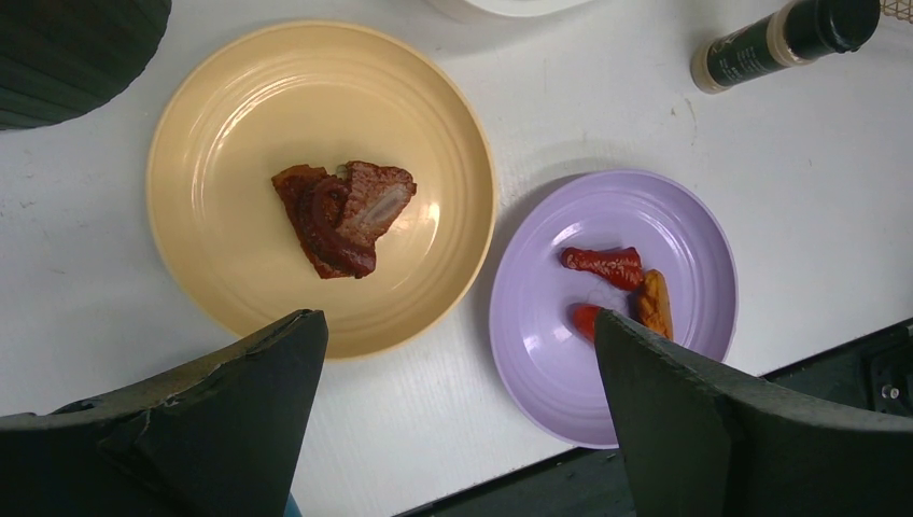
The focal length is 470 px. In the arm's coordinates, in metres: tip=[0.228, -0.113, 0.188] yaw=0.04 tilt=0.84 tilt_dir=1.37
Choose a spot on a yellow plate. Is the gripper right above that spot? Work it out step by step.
Yellow plate: at (314, 94)
Spot straight below the gripper: (396, 275)
Error right in the image ≈ -0.049 m
Error up in the image ≈ 0.114 m
Image right, in the arm's axes = (cos(yaw), sin(yaw)) = (cos(0.04), sin(0.04)) = (0.999, 0.040)
Image up, in the arm's axes = (-sin(yaw), cos(yaw)) = (-0.040, 0.999)
Move = error right × image right + error up × image up = -0.049 × (0.999, 0.040) + 0.114 × (-0.040, 0.999) = (-0.054, 0.112) m
Target = tip + move = (0.228, -0.113) + (-0.054, 0.112) = (0.174, -0.001) m
Distance to move = √((-0.054)² + 0.112²) = 0.124 m
Lined up (within 0.02 m)? 0.124 ≥ 0.02, so no
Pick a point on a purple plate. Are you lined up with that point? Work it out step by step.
Purple plate: at (619, 209)
Spot straight below the gripper: (396, 275)
Error right in the image ≈ 0.163 m
Error up in the image ≈ 0.046 m
Image right, in the arm's axes = (cos(yaw), sin(yaw)) = (cos(0.04), sin(0.04)) = (0.999, 0.040)
Image up, in the arm's axes = (-sin(yaw), cos(yaw)) = (-0.040, 0.999)
Move = error right × image right + error up × image up = 0.163 × (0.999, 0.040) + 0.046 × (-0.040, 0.999) = (0.161, 0.052) m
Target = tip + move = (0.228, -0.113) + (0.161, 0.052) = (0.389, -0.061) m
Distance to move = √(0.161² + 0.052²) = 0.169 m
Lined up (within 0.02 m)? 0.169 ≥ 0.02, so no
